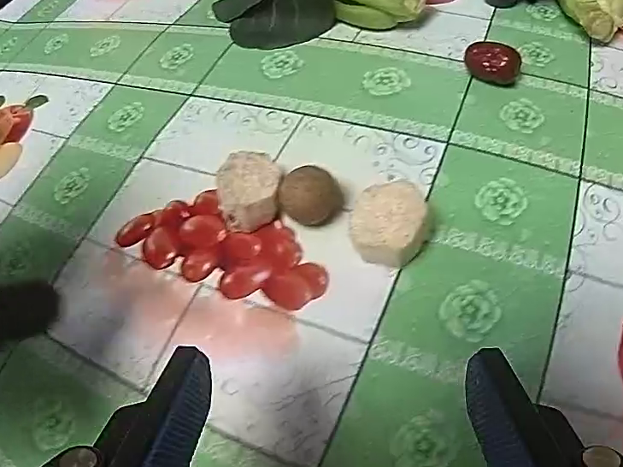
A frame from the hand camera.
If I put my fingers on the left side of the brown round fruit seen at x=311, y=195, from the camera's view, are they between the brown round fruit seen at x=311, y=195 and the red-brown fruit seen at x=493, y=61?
no
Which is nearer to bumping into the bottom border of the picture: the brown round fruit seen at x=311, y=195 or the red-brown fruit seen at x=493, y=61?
the brown round fruit
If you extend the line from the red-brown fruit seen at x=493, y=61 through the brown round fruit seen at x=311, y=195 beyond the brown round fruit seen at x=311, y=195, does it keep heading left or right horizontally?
left
